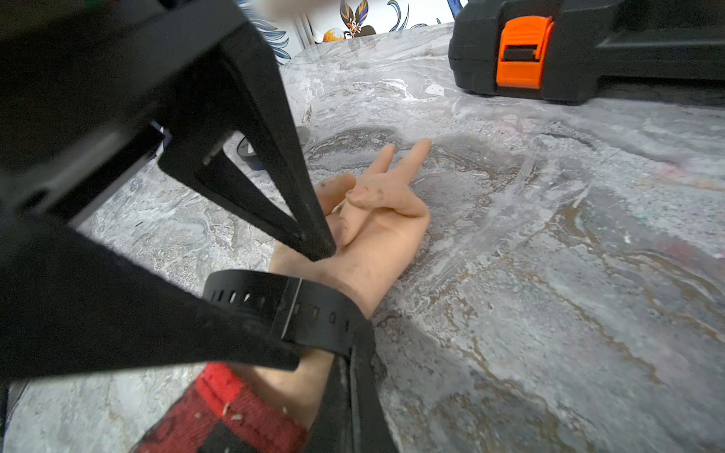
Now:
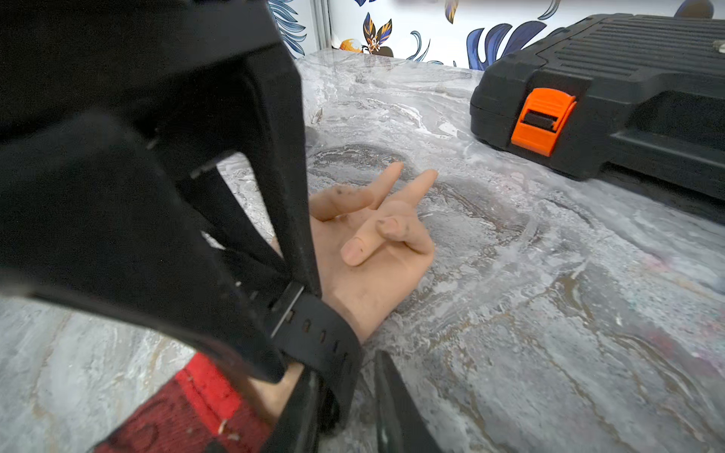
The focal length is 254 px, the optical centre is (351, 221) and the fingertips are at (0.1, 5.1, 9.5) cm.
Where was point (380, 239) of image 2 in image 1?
[363, 212]
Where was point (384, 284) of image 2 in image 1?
[376, 254]
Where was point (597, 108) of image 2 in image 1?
[576, 21]
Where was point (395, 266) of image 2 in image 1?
[386, 235]
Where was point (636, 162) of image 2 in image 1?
[635, 67]
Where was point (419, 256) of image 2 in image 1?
[412, 220]
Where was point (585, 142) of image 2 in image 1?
[573, 61]
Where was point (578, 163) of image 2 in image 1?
[572, 86]
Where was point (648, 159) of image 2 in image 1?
[648, 60]
